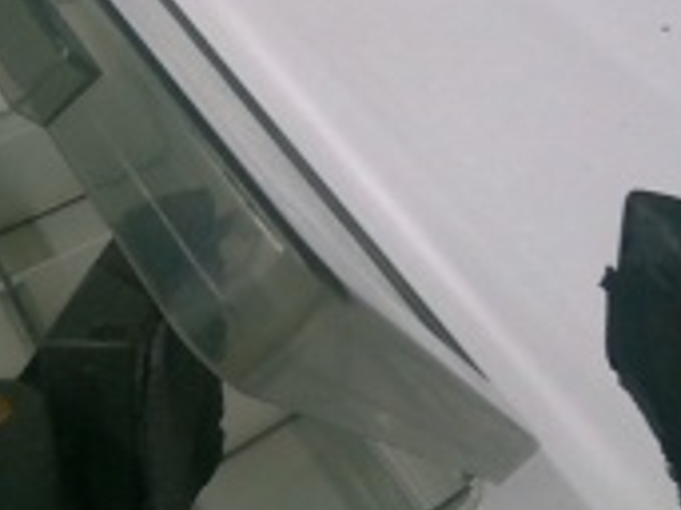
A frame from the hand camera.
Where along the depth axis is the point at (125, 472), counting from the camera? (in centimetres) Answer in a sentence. Relative to the camera, the point at (125, 472) sits at a depth of 7.1 cm.
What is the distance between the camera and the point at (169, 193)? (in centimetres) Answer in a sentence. Relative to the camera, the point at (169, 193) sits at a depth of 7.1 cm.
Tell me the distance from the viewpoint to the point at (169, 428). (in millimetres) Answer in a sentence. The camera is separated from the point at (169, 428) by 75 mm.
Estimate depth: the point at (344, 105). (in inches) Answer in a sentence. The camera sees the point at (344, 105) at a depth of 11.7 in.
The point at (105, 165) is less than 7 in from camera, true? yes
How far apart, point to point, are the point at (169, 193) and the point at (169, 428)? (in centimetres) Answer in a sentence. The direct distance between the point at (169, 193) and the point at (169, 428) works out to 2.0 cm.
